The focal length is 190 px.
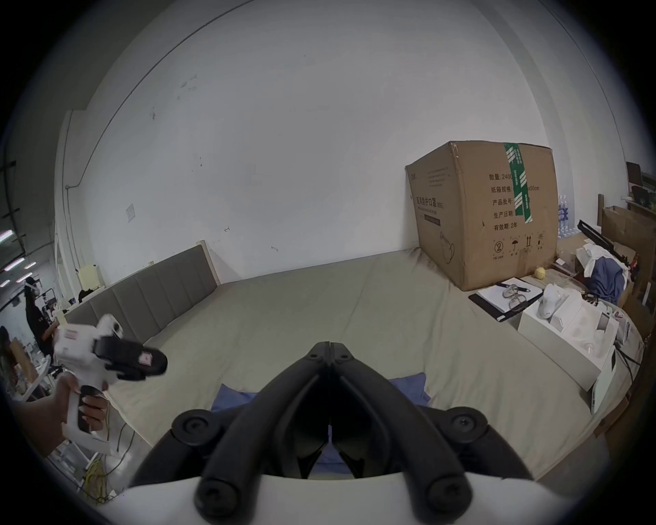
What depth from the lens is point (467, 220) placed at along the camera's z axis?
1.618 ft

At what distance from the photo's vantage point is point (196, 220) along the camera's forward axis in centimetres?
128.9

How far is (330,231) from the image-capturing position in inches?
46.83

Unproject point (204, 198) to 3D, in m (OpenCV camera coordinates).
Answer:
(-0.929, -0.482, 1.224)

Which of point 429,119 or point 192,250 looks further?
point 192,250

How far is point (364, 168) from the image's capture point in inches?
40.88

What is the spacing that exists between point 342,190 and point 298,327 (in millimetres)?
823

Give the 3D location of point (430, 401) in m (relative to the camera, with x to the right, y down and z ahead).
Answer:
(0.192, 0.260, 0.271)

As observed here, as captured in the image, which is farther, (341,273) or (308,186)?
(308,186)

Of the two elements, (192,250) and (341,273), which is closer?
(341,273)

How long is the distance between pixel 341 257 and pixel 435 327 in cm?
83.3

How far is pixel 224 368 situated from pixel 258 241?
0.944m

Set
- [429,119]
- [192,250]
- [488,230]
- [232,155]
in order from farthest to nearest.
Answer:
1. [192,250]
2. [232,155]
3. [429,119]
4. [488,230]

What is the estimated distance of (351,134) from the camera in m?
0.978

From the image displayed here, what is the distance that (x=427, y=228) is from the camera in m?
0.883

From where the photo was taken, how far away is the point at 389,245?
1.166 meters

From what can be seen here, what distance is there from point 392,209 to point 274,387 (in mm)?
1166

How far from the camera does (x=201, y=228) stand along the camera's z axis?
4.276 feet

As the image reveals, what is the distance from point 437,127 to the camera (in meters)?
0.872

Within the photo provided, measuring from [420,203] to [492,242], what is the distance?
50.4 cm

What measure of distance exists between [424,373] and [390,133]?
1173 mm

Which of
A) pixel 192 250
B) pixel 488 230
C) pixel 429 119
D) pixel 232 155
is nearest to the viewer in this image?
pixel 488 230

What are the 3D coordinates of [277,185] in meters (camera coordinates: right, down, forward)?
(-0.315, -0.487, 1.137)
